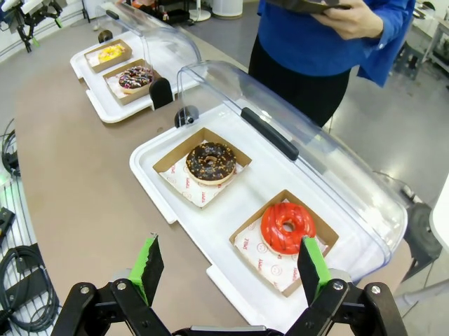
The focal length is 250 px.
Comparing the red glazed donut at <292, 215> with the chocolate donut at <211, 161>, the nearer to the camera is the red glazed donut.
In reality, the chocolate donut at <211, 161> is 3.6 inches wide.
